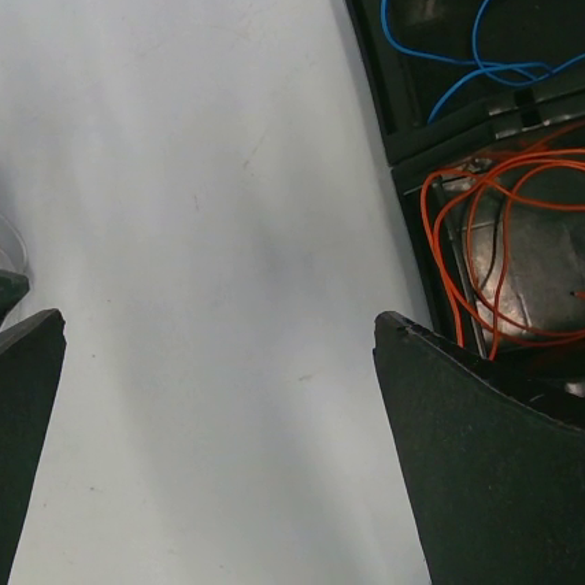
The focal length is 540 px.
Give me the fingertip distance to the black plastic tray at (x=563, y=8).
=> ~28 cm
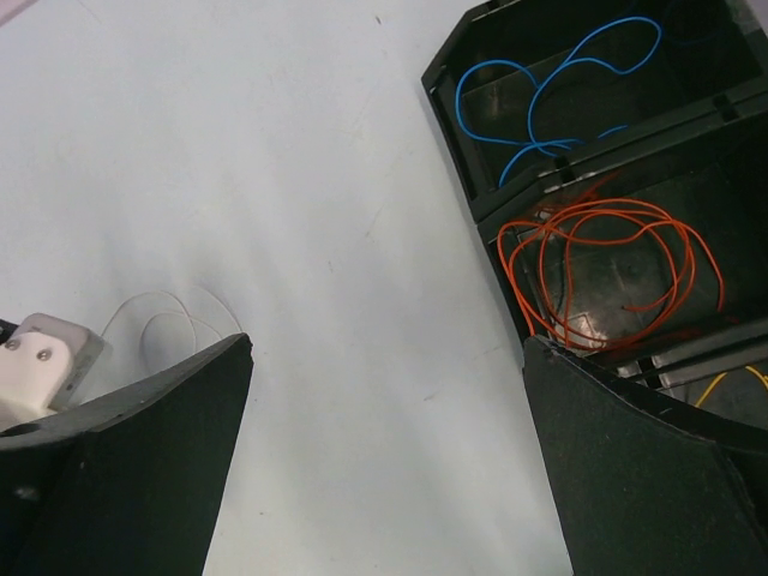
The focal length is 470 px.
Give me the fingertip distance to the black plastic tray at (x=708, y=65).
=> ~29 cm
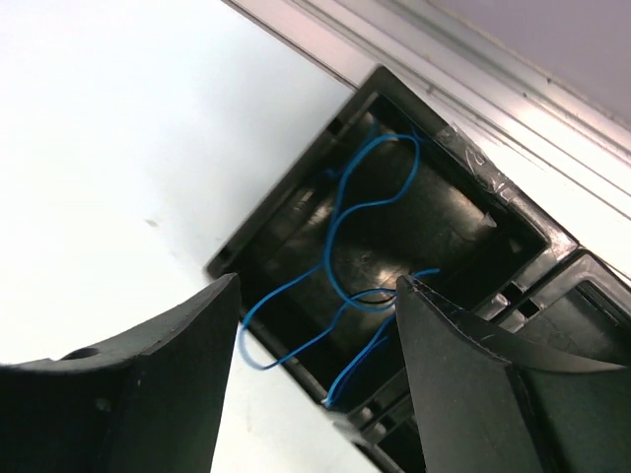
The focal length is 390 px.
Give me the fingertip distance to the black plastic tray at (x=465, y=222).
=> ~14 cm
